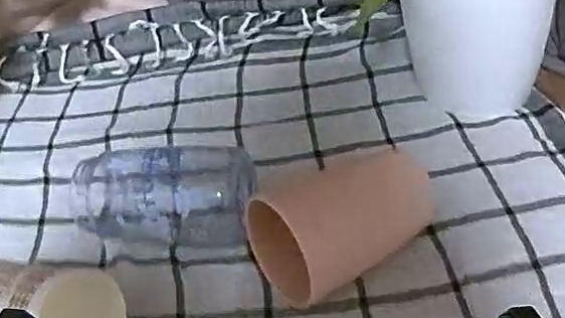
Suppose the camera faces due south. Is the smooth peach-coloured cup located at column 316, row 229 on the west or east side of the paper cup located at column 81, row 311?
Answer: west
To help someone find the smooth peach-coloured cup located at column 316, row 229, should I tell them to look right of the paper cup located at column 81, row 311 in the image?
Answer: yes
